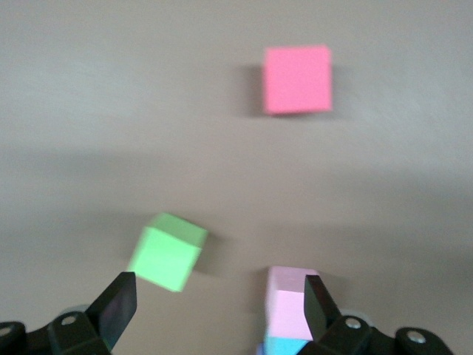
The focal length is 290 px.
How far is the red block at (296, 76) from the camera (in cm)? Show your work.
True span: about 6.4 cm
Endpoints: (296, 46), (298, 113)
Span in the image = sqrt((298 - 296)^2 + (113 - 46)^2) = 67 px
Distance = focal length * true span / span in the image = 290 * 6.4 / 67 = 27.7 cm
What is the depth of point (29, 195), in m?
0.375
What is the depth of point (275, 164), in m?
0.360
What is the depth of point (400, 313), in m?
0.388
